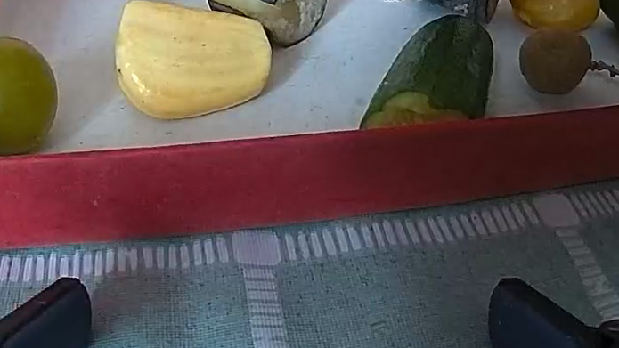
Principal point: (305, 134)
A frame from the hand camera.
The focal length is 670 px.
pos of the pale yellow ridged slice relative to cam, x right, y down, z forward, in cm (-3.2, -2.1, 21.0)
